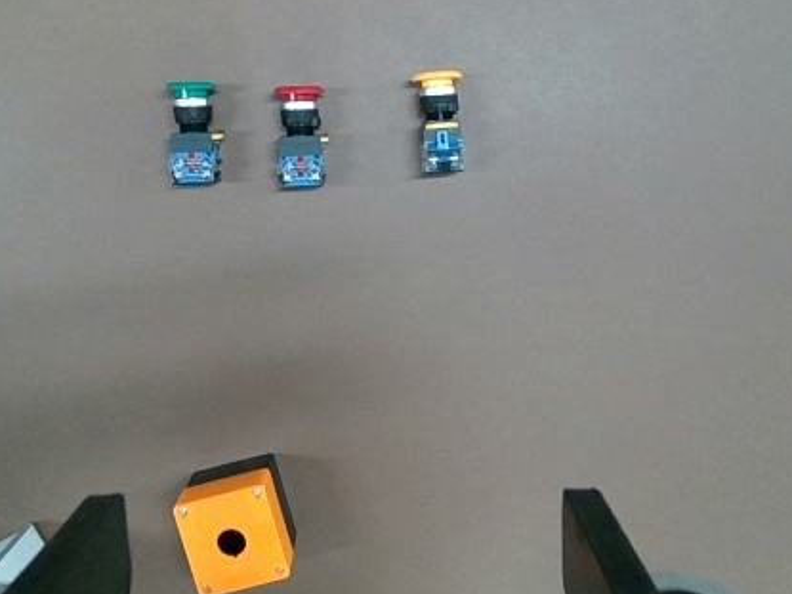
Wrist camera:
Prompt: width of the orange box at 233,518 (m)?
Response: About 0.083m.

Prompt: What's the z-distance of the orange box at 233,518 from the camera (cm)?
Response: About 56.0cm.

